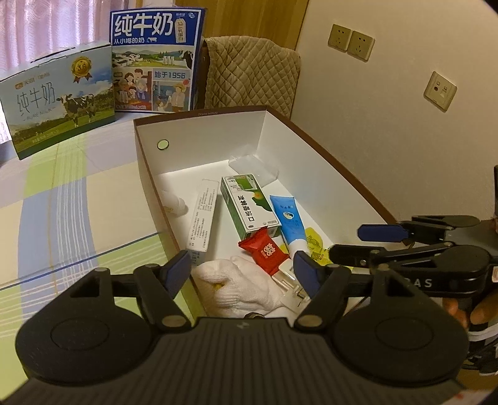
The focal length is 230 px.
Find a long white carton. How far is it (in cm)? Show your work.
Position in the image: (202, 218)
Endpoints: (191, 220), (212, 224)
Apparent size = sqrt((212 - 191)**2 + (224 - 220)**2) = 21 px
Real size ~ 2.7 cm
Depth = focal length * real size / apparent size = 230 * 2.7 / 21 = 29.6 cm
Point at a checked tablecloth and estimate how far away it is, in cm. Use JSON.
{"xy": [77, 199], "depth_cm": 32.5}
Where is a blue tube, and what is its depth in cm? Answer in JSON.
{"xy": [288, 221], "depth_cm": 35.7}
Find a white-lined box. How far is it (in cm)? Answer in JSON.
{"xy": [199, 145], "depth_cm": 39.8}
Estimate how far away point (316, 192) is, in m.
0.366
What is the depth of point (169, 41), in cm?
41.9
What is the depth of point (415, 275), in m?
0.109
